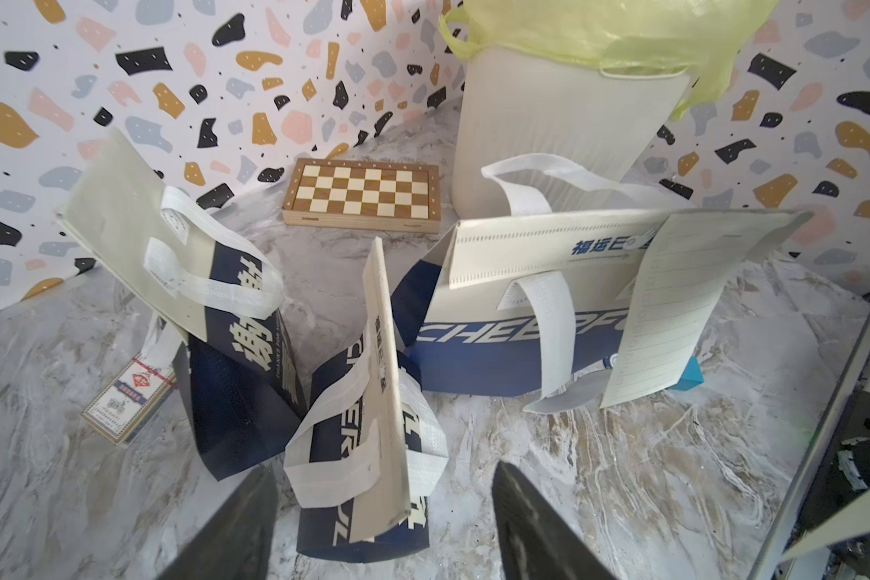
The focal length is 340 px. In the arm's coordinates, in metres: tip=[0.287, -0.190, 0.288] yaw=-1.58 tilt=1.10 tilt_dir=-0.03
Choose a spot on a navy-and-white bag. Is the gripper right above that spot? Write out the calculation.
Navy-and-white bag: pixel (511, 299)
Spot straight below the gripper: (382, 503)
Gap right in the picture: about 0.076 m
Gap up in the picture: about 0.099 m
Picture right, in the arm's axes = (cos(yaw), sin(yaw)) = (cos(-1.58), sin(-1.58)) = (-0.009, -1.000)
Picture up, in the arm's axes = (-sin(yaw), cos(yaw)) = (1.000, -0.009)
Move = gap right * picture right + gap up * picture up = 0.076 * (-0.009, -1.000) + 0.099 * (1.000, -0.009) = (0.098, -0.077) m
Goal = tip + move = (0.287, -0.190) + (0.098, -0.077) = (0.385, -0.267) m
Length of the move = sqrt(0.098^2 + (-0.077)^2) = 0.125 m
Lined up (within 0.02 m)? 0.125 >= 0.02, so no
